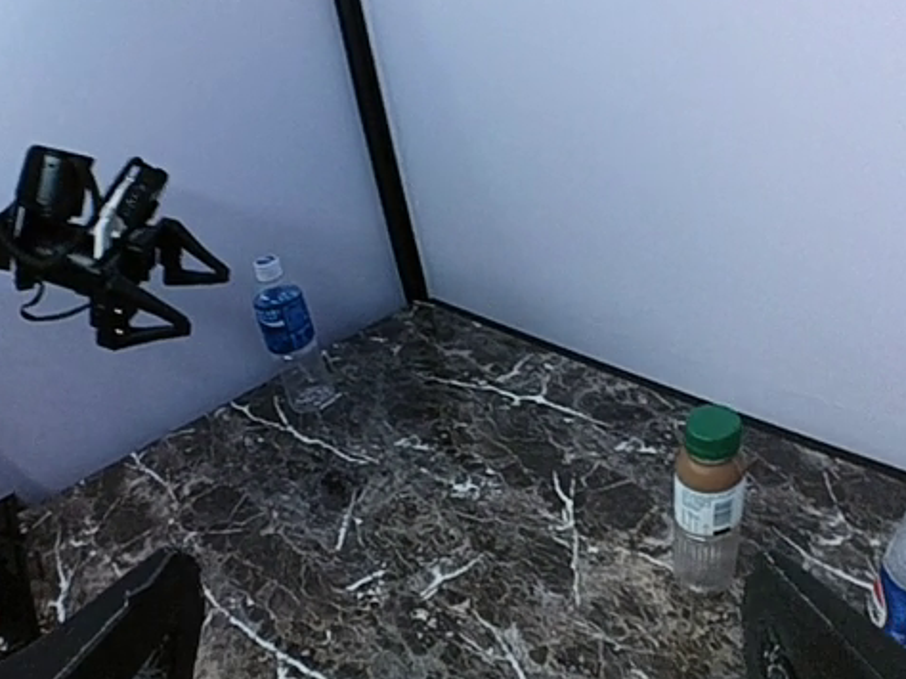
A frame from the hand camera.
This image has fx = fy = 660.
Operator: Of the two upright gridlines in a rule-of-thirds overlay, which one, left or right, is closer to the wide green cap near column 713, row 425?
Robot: Right
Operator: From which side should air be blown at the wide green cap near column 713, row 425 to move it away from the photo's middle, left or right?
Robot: Left
